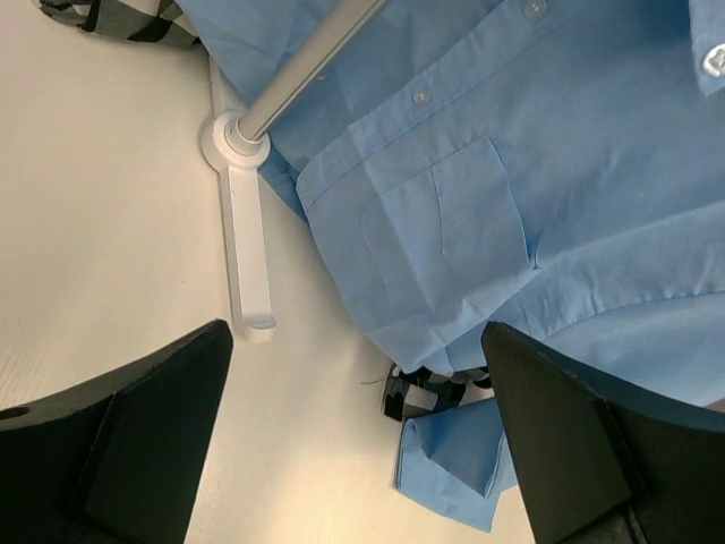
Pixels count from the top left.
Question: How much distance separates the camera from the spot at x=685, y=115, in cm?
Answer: 21.5 cm

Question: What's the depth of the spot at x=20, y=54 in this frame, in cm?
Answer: 34.9 cm

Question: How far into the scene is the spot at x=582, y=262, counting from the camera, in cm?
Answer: 26.7 cm

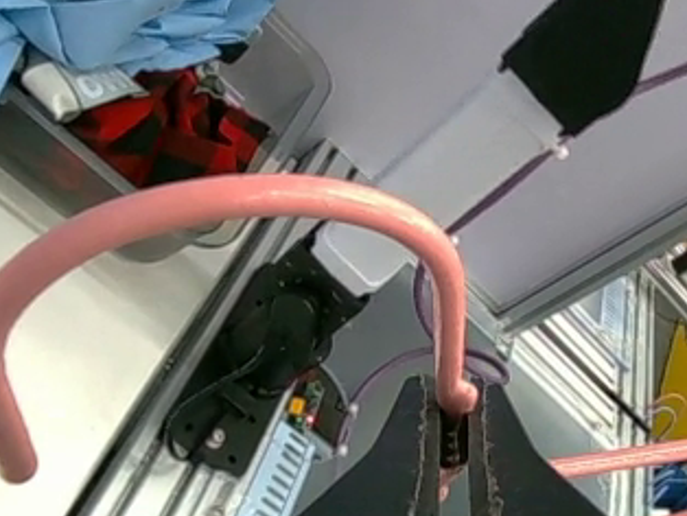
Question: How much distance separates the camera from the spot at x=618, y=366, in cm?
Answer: 112.6 cm

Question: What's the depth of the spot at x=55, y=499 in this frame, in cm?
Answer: 54.7 cm

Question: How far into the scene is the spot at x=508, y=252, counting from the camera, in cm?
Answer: 94.0 cm

